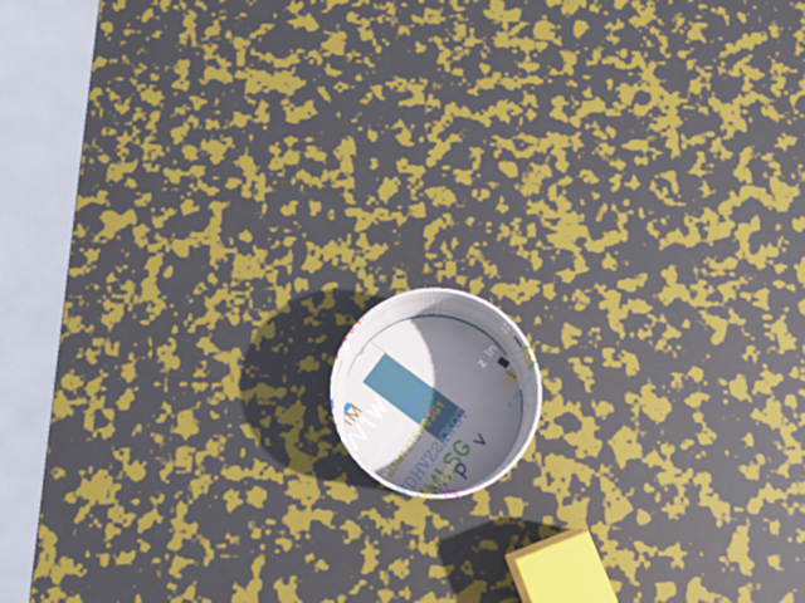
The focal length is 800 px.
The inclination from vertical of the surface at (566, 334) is 90°.
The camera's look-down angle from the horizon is 75°.
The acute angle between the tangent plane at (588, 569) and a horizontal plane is 0°.
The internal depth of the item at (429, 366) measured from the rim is 49 mm.
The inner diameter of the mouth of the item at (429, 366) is 97 mm.
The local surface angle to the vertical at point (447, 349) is 90°.
